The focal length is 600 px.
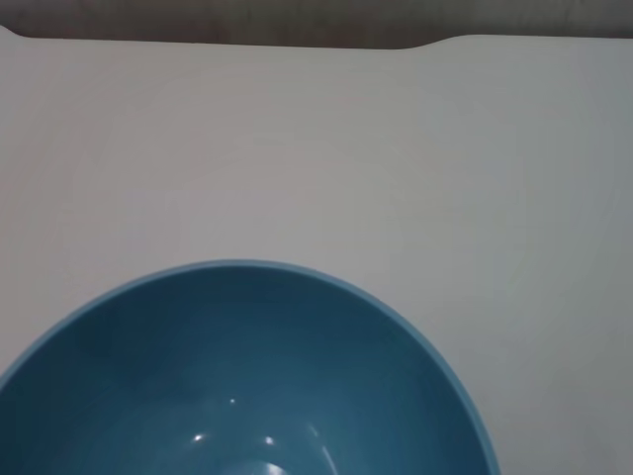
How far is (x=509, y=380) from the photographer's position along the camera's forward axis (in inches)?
10.08

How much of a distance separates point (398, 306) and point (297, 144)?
142 mm

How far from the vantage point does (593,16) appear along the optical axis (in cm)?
45.1

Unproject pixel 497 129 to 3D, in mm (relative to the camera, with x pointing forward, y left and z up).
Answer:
(379, -109, 69)

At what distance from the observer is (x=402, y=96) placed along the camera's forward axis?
0.409 meters

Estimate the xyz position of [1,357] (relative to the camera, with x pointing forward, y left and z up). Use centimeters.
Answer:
(28.1, 14.9, -5.5)

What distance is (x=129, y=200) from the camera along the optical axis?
352mm

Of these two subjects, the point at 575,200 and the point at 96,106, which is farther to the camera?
the point at 96,106

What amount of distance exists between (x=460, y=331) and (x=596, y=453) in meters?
0.072

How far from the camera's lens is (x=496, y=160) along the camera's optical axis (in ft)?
1.174

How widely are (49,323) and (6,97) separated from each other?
0.229 metres

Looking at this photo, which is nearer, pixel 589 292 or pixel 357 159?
pixel 589 292

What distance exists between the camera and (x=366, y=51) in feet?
1.473

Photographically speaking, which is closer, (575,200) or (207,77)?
(575,200)

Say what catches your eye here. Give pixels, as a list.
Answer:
- bowl [236,376]

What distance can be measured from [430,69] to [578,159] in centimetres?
12.8

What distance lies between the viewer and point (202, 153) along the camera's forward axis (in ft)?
1.247

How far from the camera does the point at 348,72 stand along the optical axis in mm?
433
